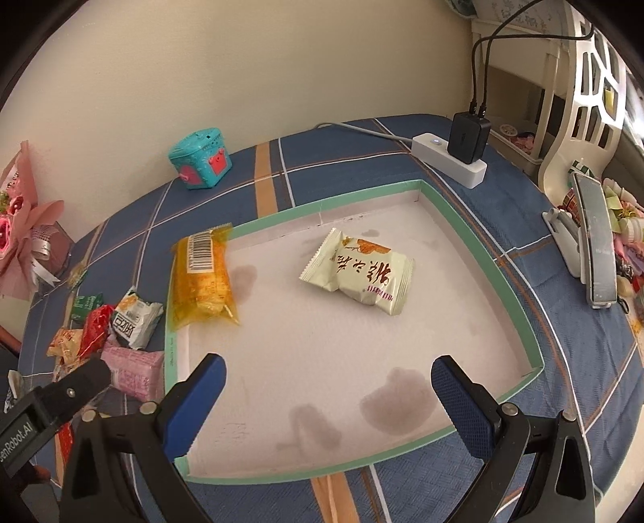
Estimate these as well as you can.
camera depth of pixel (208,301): 7.4 inches
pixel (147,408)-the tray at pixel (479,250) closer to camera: pixel (147,408)
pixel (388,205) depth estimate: 10.5 inches
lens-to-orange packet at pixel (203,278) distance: 7.7 inches
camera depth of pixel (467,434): 2.6 inches
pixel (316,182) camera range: 12.2 inches
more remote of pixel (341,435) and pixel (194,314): pixel (194,314)
